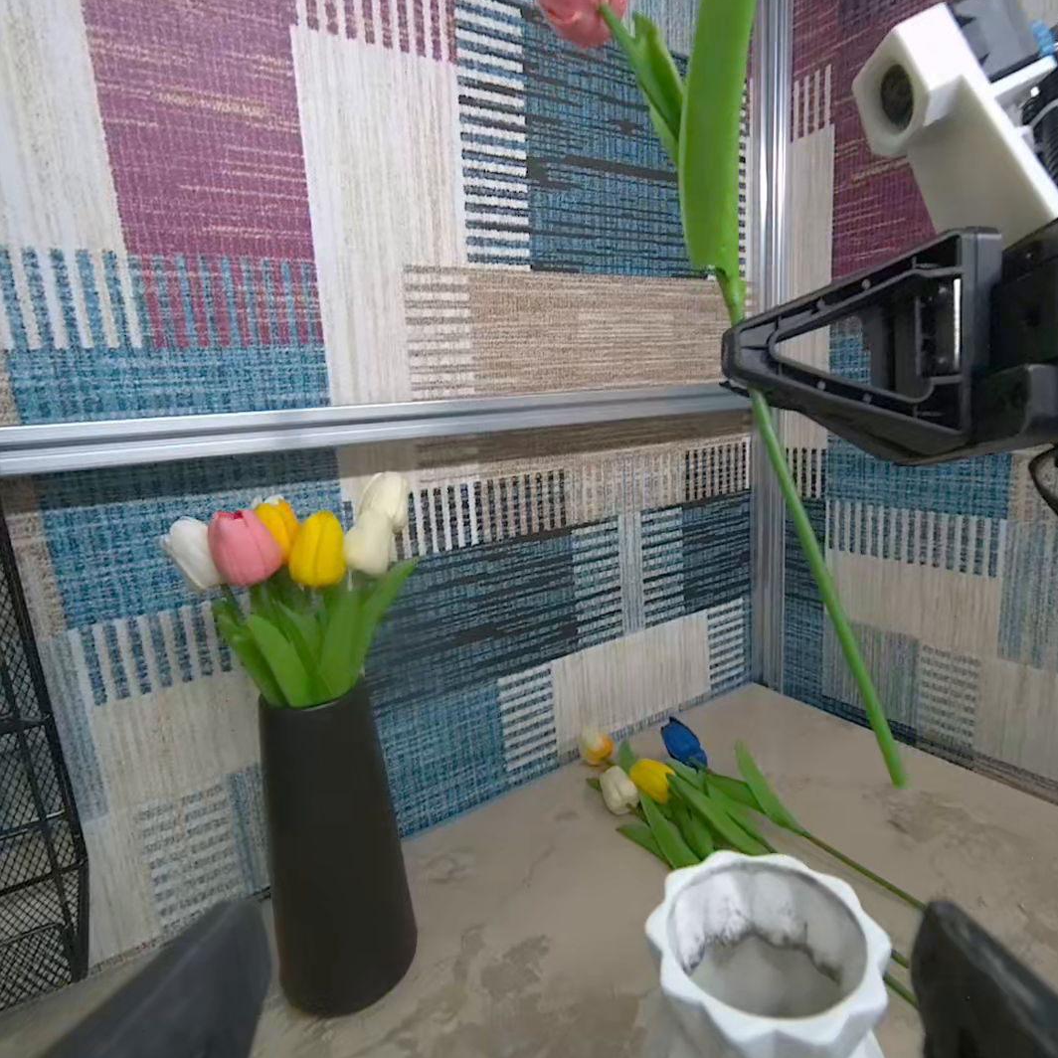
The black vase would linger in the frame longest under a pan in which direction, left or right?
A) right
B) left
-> B)
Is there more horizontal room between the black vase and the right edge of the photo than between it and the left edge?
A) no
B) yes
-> B)
